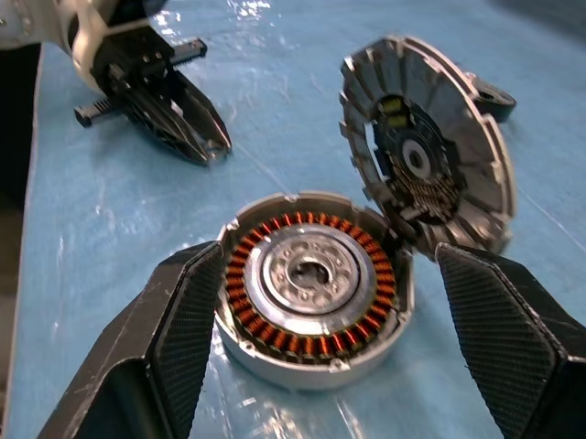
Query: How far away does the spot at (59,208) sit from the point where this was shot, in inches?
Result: 9.1 in.
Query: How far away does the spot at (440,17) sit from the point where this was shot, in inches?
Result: 18.4 in.
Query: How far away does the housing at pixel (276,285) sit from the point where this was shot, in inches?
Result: 6.4 in.
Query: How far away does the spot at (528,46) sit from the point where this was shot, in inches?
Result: 16.3 in.
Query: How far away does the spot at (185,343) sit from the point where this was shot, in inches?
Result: 2.8 in.
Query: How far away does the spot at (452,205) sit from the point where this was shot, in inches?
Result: 5.1 in.
